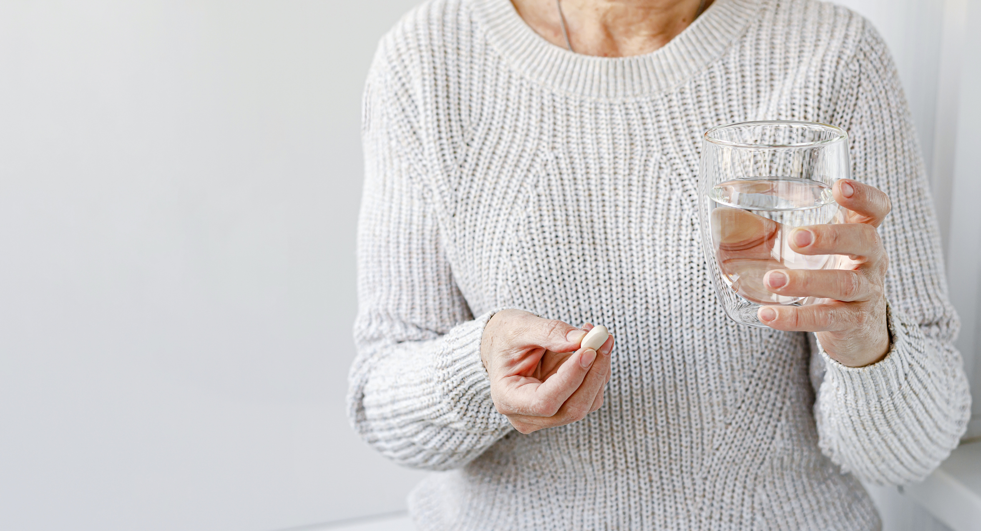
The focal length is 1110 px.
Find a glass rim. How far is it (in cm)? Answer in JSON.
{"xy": [776, 122], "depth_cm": 69.6}
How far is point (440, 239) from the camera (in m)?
1.01
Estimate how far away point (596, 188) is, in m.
0.99
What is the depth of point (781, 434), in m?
1.00
